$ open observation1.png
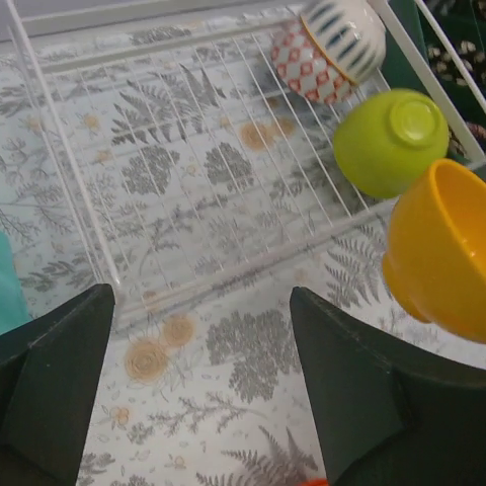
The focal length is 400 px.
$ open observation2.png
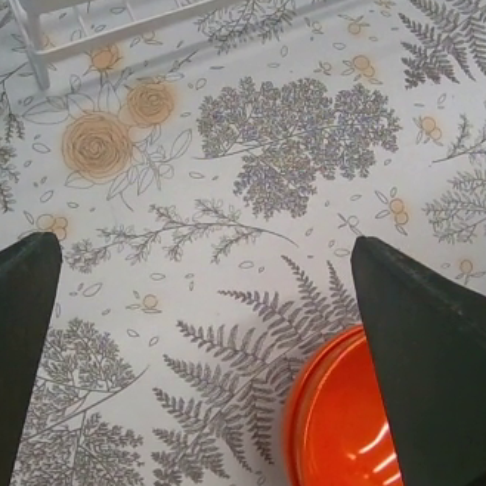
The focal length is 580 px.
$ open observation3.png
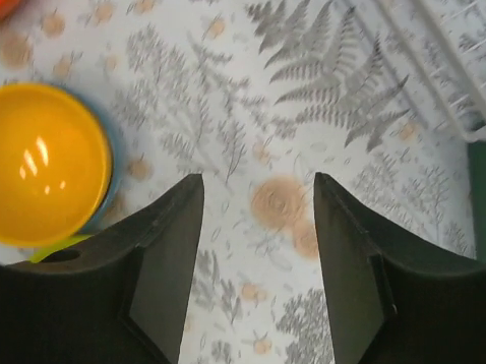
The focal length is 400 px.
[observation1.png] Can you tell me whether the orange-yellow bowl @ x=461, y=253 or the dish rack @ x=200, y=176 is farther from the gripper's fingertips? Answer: The dish rack
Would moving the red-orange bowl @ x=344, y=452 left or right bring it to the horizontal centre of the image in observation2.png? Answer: Left
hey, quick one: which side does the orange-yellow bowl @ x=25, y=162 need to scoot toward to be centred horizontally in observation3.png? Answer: Right
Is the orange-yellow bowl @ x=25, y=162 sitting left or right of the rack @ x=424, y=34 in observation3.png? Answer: Left
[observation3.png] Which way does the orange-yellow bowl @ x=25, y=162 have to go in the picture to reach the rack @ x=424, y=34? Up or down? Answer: Up
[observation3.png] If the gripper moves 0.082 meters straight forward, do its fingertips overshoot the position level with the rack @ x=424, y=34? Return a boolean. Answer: False
